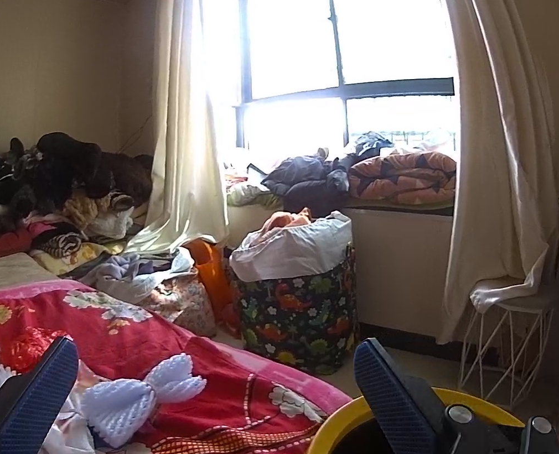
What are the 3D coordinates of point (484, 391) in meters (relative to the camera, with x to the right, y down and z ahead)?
(0.829, 0.601, 1.026)

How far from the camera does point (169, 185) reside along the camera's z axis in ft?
6.028

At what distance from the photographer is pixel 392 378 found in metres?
0.092

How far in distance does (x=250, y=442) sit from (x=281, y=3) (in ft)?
9.966

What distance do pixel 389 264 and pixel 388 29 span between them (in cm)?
165.0

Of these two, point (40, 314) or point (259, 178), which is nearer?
point (40, 314)

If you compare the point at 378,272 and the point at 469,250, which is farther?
the point at 378,272

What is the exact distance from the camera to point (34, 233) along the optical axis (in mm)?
1452

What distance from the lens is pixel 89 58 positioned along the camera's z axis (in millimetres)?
2345

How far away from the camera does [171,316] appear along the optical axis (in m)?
1.441

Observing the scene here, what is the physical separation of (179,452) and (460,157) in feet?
4.116

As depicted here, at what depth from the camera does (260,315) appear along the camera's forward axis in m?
1.341

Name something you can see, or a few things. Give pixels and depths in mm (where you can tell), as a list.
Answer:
- white wire stand (502, 344)
- white netting (131, 405): 262 mm

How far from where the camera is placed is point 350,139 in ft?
7.462

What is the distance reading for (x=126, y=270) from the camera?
1.454m

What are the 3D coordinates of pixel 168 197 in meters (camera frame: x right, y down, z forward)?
(-0.621, -0.170, 1.843)

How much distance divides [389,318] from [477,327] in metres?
0.455

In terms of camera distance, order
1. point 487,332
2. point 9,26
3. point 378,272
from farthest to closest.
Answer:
point 9,26 → point 378,272 → point 487,332
